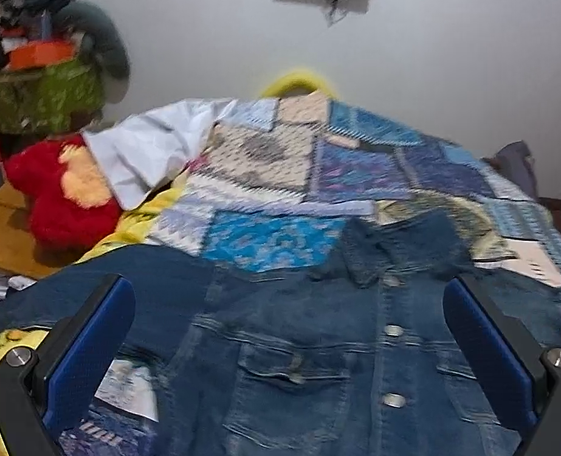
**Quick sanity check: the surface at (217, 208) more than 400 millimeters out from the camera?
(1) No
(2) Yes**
(2) Yes

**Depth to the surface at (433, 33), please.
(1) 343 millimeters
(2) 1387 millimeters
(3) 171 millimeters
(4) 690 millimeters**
(2) 1387 millimeters

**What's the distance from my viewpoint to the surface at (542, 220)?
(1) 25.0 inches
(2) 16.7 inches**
(1) 25.0 inches

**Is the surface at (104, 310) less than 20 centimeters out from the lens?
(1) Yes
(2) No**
(1) Yes

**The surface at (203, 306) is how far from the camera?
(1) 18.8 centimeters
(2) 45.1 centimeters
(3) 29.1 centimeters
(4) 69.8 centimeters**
(2) 45.1 centimeters

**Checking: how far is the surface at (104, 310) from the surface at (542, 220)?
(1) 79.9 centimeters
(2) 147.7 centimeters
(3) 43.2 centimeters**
(1) 79.9 centimeters

